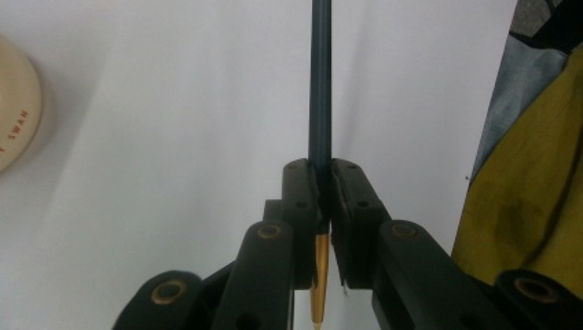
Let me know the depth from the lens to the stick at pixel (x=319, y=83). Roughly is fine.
0.10 m
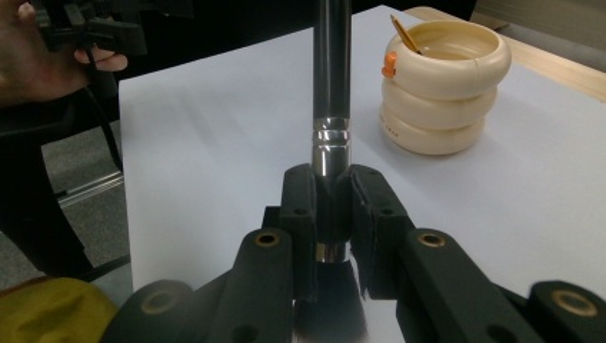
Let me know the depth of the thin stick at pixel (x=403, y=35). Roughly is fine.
0.27 m
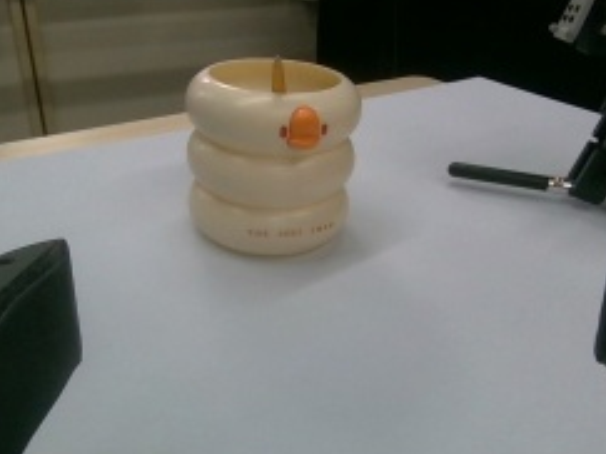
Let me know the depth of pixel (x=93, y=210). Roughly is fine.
0.36 m
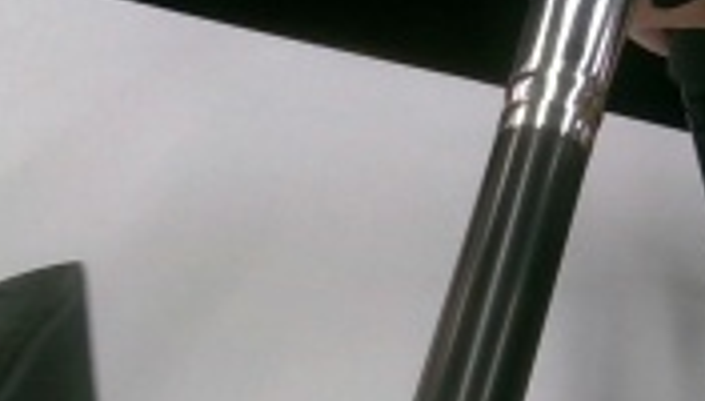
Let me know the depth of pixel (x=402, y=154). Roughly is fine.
0.44 m
